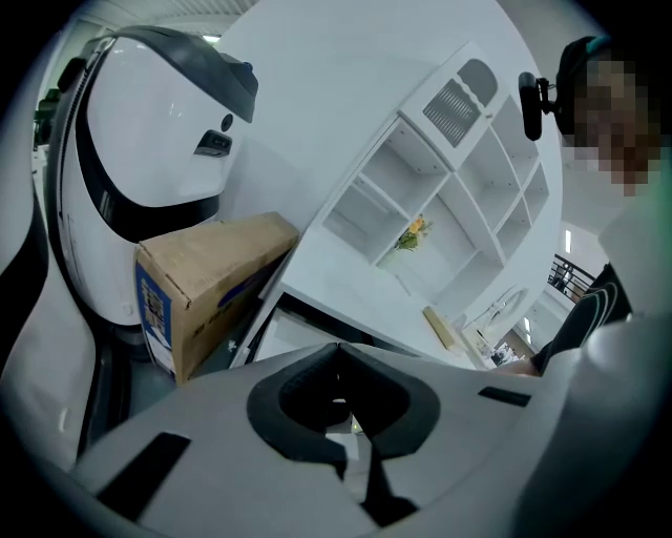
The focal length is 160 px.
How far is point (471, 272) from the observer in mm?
904

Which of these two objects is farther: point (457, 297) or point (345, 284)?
point (457, 297)

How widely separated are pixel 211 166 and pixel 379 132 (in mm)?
570

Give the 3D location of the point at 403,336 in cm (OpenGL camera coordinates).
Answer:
(16.9, -17.4, -36.4)

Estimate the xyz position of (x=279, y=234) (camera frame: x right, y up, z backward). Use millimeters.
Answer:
(-213, 125, -570)

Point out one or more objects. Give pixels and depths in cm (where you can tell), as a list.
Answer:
- machine [159, 127]
- desk [347, 278]: 41.3 cm
- box [205, 287]: 22.6 cm

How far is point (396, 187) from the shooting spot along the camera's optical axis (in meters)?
0.719

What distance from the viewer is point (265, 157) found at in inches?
25.74

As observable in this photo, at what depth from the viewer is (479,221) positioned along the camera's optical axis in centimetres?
61.5

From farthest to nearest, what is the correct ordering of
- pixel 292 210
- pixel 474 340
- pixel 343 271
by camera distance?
pixel 474 340 > pixel 292 210 > pixel 343 271

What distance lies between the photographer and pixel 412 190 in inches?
26.54

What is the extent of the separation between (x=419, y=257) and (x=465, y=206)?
40.5 centimetres

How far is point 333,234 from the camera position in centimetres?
69.2

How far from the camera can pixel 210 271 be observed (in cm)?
25.4

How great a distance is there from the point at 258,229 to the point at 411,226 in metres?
0.592

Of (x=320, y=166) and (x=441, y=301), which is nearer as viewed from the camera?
(x=320, y=166)

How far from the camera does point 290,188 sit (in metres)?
0.730

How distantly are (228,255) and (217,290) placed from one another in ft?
0.290
